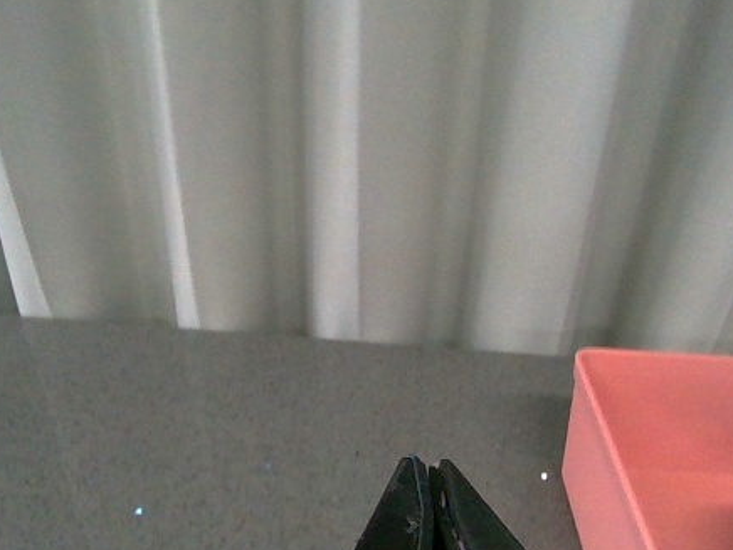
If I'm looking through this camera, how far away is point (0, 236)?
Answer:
0.632 m
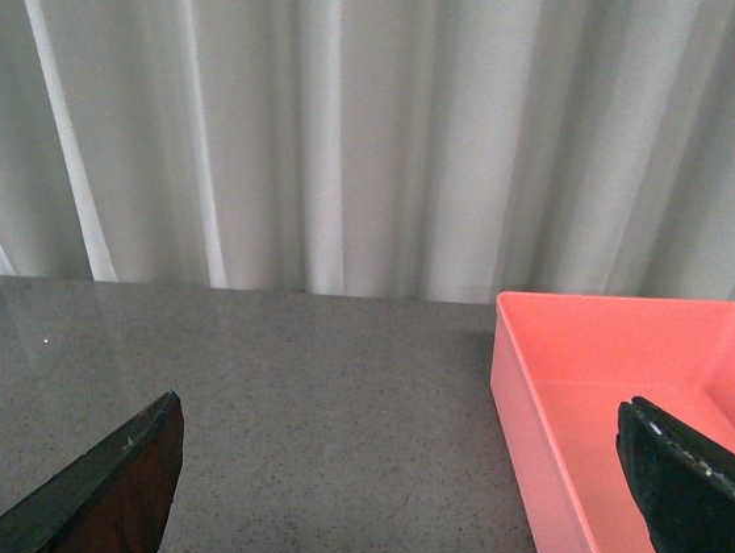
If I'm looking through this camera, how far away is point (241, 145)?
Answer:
0.622 m
